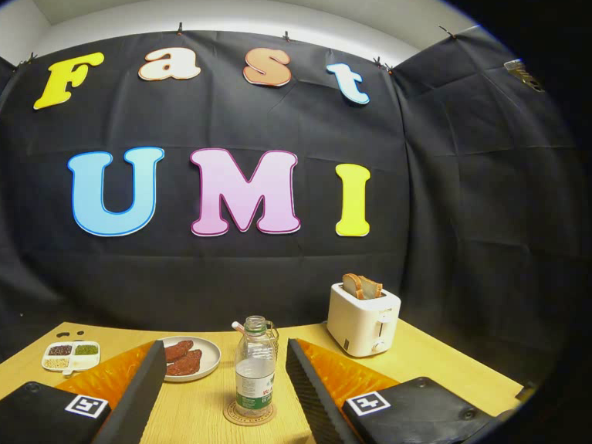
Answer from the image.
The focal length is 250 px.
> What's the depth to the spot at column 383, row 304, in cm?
The camera is 52.9 centimetres from the spot at column 383, row 304.
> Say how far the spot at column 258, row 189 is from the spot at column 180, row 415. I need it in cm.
Roughly 70.4 centimetres.
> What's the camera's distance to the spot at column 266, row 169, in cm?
The camera is 79.4 centimetres from the spot at column 266, row 169.
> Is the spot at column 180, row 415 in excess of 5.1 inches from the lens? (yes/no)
yes
